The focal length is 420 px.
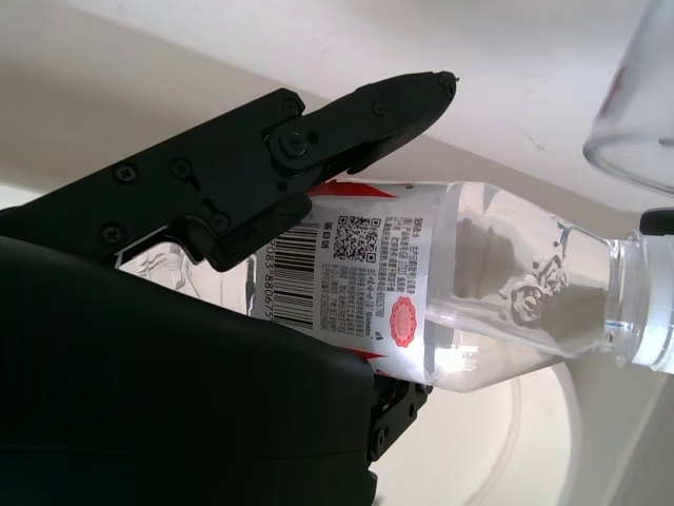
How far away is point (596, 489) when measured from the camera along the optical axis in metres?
0.773
